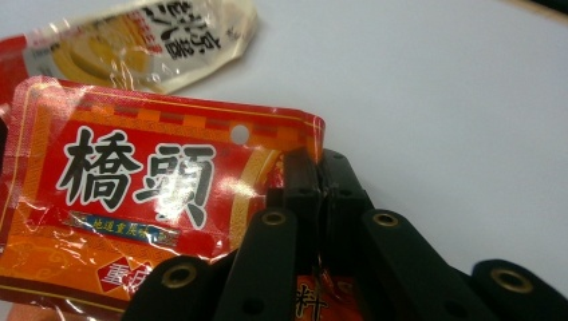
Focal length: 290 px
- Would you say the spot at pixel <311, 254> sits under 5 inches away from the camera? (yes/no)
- Yes
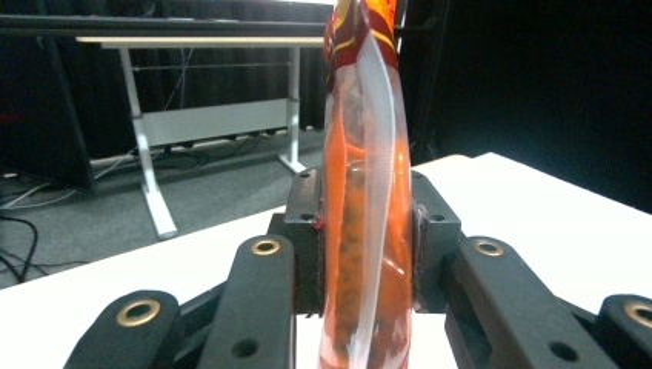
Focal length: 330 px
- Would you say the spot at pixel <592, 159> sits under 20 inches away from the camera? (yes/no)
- No
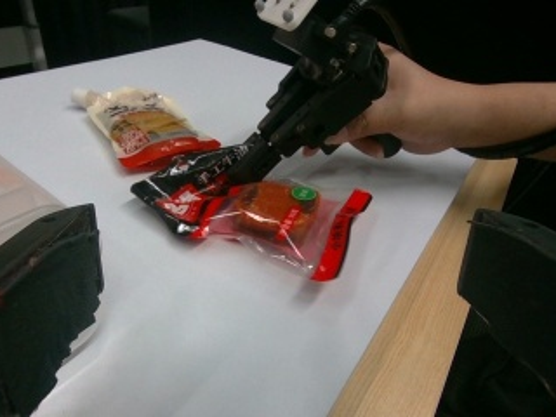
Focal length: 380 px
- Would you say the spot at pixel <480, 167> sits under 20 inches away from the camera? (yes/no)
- Yes
